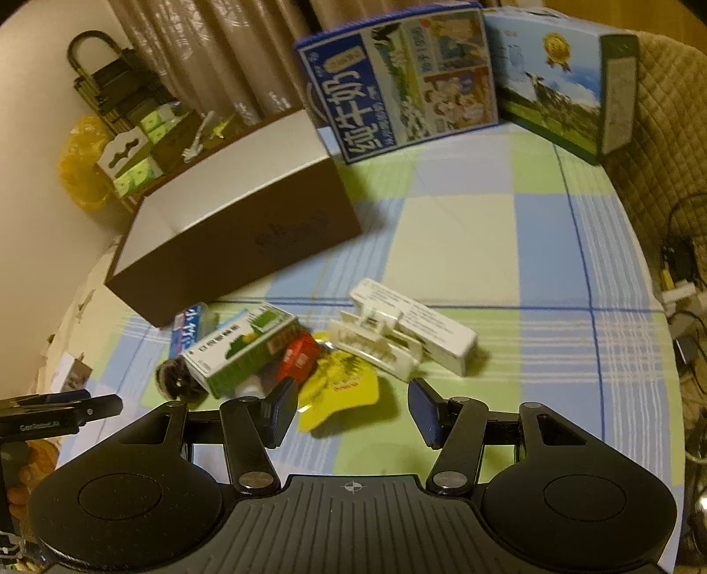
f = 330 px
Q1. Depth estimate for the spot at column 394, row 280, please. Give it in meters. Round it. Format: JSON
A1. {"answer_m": 0.35}

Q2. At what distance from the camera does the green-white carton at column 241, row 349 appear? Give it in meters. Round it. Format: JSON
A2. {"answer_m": 0.29}

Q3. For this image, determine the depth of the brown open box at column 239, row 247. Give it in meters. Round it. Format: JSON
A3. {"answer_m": 0.37}

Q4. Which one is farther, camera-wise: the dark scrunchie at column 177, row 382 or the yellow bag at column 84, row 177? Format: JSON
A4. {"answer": "yellow bag"}

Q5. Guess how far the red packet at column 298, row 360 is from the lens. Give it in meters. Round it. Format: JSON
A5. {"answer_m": 0.30}

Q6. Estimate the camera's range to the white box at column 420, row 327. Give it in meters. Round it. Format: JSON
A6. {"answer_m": 0.27}

